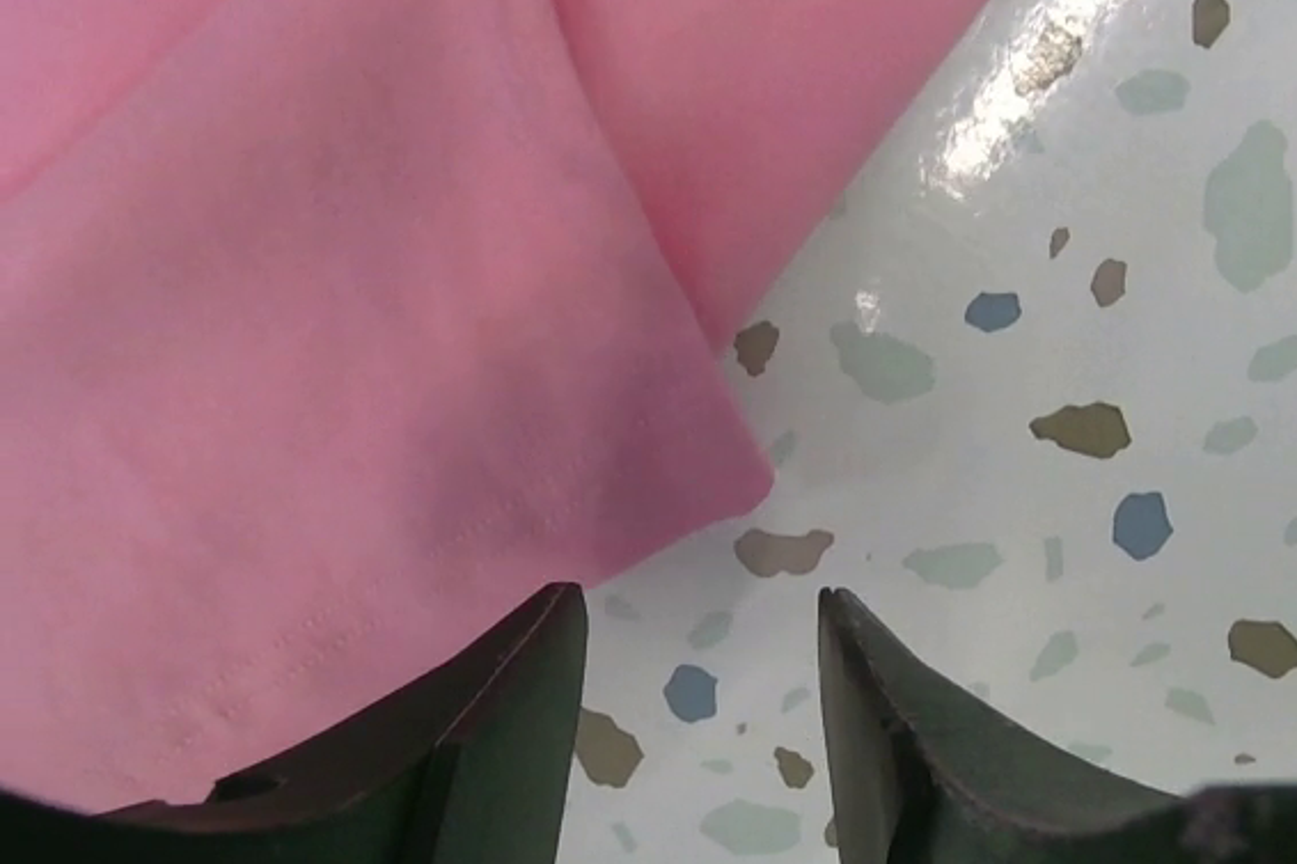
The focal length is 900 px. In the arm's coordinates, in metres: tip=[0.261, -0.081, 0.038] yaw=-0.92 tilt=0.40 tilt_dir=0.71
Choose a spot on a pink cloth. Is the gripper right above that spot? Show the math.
Pink cloth: pixel (358, 372)
Going straight down, the gripper lands at: (708, 515)
Error right in the image ~ -0.063 m
Error up in the image ~ 0.030 m
Image right, in the arm's axes = (cos(yaw), sin(yaw)) = (cos(-0.92), sin(-0.92)) = (0.606, -0.796)
Image up, in the arm's axes = (-sin(yaw), cos(yaw)) = (0.796, 0.606)
Move = error right * image right + error up * image up = -0.063 * (0.606, -0.796) + 0.030 * (0.796, 0.606) = (-0.014, 0.068) m
Target = tip + move = (0.261, -0.081) + (-0.014, 0.068) = (0.247, -0.013) m
Distance to move = sqrt((-0.014)**2 + 0.068**2) = 0.069 m
Lined up (within 0.02 m)? 0.069 >= 0.02, so no
